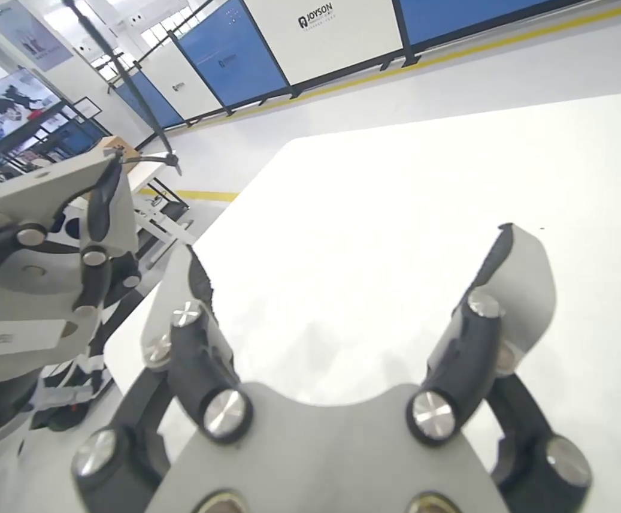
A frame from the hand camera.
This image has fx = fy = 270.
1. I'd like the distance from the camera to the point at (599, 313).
About 0.182 meters
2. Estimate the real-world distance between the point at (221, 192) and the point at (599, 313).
About 2.451 meters
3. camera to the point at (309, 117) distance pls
About 2.328 meters
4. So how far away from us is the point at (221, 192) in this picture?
About 2.355 meters
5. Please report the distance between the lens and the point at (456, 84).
About 1.504 meters
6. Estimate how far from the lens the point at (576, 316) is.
About 0.189 meters
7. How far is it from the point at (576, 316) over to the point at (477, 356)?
About 0.213 meters
